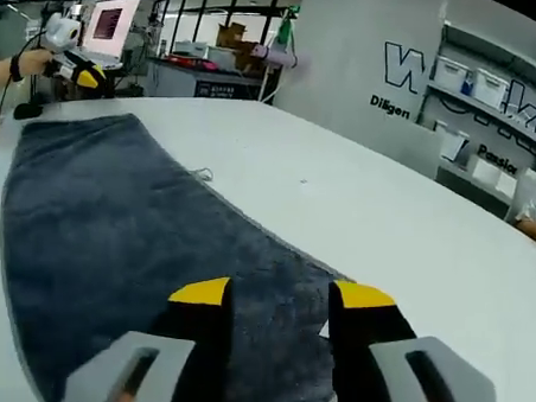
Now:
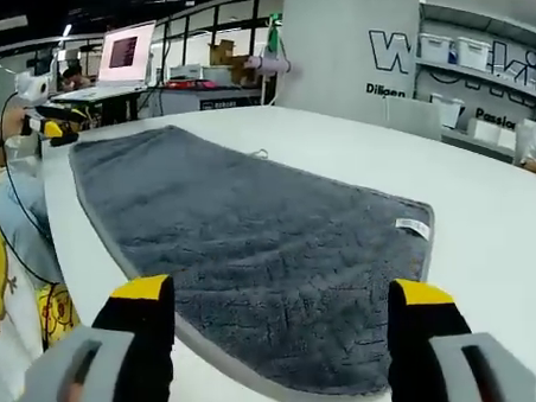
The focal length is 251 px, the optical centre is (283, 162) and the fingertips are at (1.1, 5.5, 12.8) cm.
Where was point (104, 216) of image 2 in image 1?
[8, 235]
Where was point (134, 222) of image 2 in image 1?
[30, 251]
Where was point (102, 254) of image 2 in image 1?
out of view
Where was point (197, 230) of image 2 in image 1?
[83, 279]
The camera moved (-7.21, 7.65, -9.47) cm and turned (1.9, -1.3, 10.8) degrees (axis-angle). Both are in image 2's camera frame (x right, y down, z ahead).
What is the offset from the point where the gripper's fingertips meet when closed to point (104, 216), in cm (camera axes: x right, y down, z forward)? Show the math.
Same point in image 1: (8, 235)
Lens distortion: too large to triangulate
Depth by eye ≈ 24.9 cm
Right of the camera ≈ -22.1 cm
Down from the camera ≈ 6.7 cm
Offset = (right, down, depth) - fingertips = (-22.1, 6.7, 24.9) - (1.1, 5.5, 12.8) = (-23.2, 1.2, 12.1) cm
Between the fingers? no
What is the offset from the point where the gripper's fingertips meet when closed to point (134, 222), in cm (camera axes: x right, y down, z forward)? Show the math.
Same point in image 1: (30, 251)
Lens distortion: too large to triangulate
Depth by eye ≈ 25.0 cm
Right of the camera ≈ -17.3 cm
Down from the camera ≈ 7.0 cm
Offset = (right, down, depth) - fingertips = (-17.3, 7.0, 25.0) - (1.1, 5.5, 12.8) = (-18.4, 1.5, 12.2) cm
Between the fingers? no
